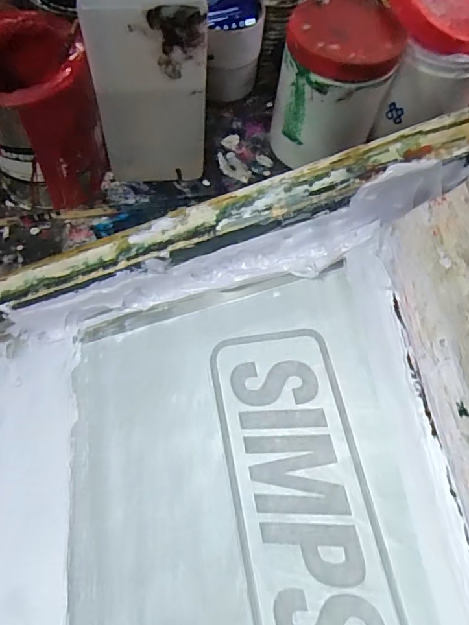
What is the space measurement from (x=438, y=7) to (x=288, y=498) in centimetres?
41.3

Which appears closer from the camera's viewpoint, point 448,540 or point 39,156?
point 448,540

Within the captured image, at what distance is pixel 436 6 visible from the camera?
15.54 inches

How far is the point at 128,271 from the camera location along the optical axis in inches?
11.97

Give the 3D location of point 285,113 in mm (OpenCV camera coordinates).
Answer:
(49, -192, 445)

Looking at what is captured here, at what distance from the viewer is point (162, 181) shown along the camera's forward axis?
1.593ft

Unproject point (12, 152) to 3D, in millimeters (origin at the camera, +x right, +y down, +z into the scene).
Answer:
(-191, -137, 385)

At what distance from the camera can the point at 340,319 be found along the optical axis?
283 mm

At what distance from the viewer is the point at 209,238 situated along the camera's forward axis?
0.942 ft

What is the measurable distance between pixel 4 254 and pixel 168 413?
27.4 centimetres

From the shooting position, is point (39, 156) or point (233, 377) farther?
point (39, 156)

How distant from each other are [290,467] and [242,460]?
0.03 meters

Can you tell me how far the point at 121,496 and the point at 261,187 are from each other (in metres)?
0.20

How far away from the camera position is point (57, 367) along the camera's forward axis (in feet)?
1.10

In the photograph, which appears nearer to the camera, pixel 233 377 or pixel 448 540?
pixel 448 540

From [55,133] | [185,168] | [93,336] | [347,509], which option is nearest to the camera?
[347,509]

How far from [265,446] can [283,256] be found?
0.379 feet

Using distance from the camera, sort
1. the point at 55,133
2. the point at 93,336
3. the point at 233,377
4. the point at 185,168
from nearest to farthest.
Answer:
the point at 233,377
the point at 93,336
the point at 55,133
the point at 185,168

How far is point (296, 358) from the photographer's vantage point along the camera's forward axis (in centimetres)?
28.8

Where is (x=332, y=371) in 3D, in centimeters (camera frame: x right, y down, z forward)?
(5.5, 3.3, 27.9)

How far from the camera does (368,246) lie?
279 mm

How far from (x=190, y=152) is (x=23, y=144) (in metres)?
0.16

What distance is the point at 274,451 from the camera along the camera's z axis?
0.27 m
